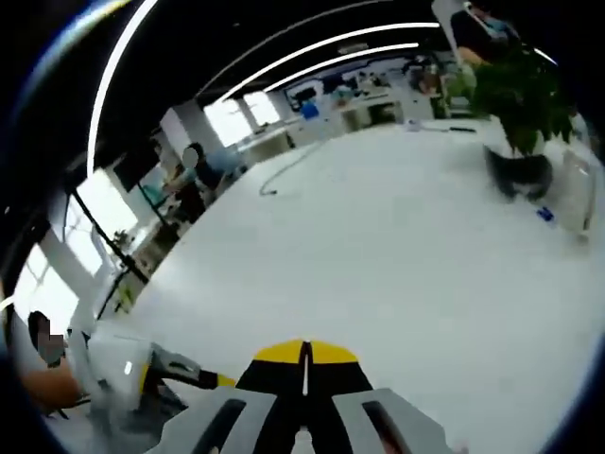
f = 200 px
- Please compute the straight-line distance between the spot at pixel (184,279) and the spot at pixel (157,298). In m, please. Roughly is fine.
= 0.14
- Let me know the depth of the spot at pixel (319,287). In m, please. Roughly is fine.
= 0.29
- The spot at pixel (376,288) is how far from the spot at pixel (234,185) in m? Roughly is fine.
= 1.00
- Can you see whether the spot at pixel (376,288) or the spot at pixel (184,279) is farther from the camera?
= spot at pixel (184,279)
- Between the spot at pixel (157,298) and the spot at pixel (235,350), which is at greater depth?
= spot at pixel (157,298)
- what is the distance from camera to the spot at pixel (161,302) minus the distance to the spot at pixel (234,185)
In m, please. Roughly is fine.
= -0.58
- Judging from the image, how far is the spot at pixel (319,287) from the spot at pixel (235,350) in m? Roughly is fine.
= 0.16
